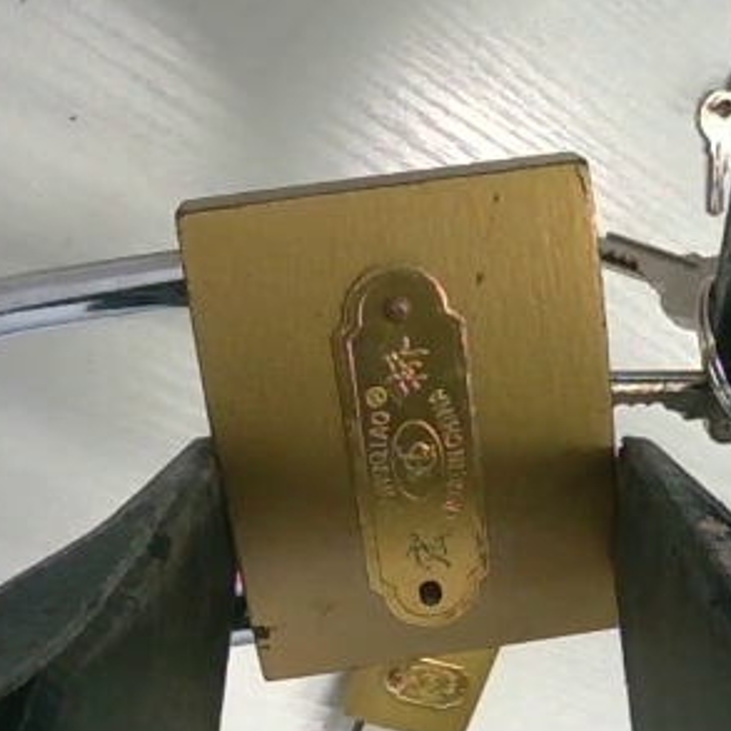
Q: Does the brass padlock at column 400, row 340 measure wider than 3 inches across?
A: no
Q: What distance separates the small key at column 709, row 123 from the brass padlock at column 400, row 340?
A: It comes to 7.8 inches.
Q: Compare the depth of the brass padlock at column 400, row 340 and the small key at column 709, row 123. Which is farther?
A: It's the small key.
